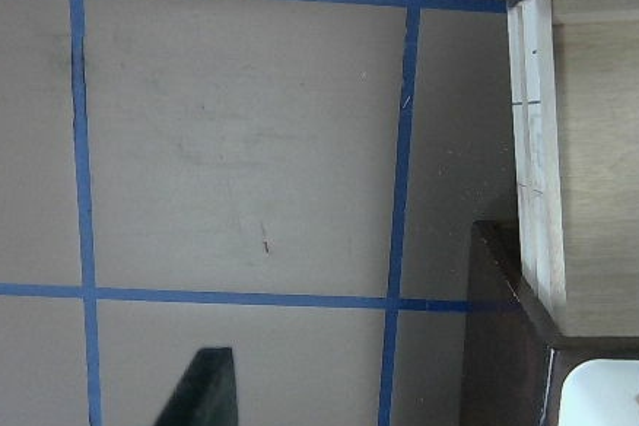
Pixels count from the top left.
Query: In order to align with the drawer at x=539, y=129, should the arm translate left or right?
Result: right
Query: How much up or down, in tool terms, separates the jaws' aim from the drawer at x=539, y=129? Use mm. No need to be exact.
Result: 26 mm up
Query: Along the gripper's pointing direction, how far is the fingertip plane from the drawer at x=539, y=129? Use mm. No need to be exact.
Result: 212 mm
